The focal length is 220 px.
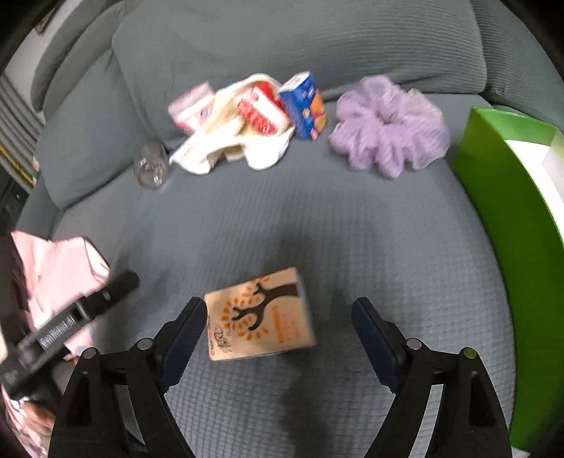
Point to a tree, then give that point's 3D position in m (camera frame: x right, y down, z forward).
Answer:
(261, 317), at (-0.011, 0.047, 0.128)

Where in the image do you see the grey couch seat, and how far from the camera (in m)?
[353, 226], 0.164 m

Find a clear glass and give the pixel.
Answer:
(152, 166)

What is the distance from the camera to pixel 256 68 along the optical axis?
0.234 meters

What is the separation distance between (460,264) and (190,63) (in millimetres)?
414

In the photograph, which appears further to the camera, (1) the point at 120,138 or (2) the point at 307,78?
(1) the point at 120,138

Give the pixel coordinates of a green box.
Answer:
[522, 226]

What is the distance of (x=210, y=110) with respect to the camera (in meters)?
0.224

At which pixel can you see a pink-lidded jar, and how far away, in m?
(192,106), 0.211 m

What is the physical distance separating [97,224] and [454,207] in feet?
1.879

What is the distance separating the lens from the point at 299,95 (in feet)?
0.620

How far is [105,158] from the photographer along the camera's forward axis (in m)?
0.362

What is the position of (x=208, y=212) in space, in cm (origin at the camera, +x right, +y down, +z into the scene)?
(-7.9, -3.2, 23.2)

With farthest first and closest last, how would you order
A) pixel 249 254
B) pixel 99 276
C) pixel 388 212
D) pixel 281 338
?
1. pixel 99 276
2. pixel 249 254
3. pixel 388 212
4. pixel 281 338

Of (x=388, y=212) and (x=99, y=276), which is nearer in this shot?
(x=388, y=212)

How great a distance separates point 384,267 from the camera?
0.140m

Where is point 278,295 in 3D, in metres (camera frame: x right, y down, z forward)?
(-0.001, 0.034, 0.132)

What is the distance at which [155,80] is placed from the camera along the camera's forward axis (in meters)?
0.258

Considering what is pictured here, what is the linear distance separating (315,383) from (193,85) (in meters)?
0.408

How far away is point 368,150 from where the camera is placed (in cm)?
16.4

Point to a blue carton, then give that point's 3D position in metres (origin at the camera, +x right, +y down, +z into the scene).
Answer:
(307, 106), at (0.030, -0.145, 0.201)

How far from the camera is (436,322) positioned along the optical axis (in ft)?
0.356

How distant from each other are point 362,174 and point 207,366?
8.42 inches
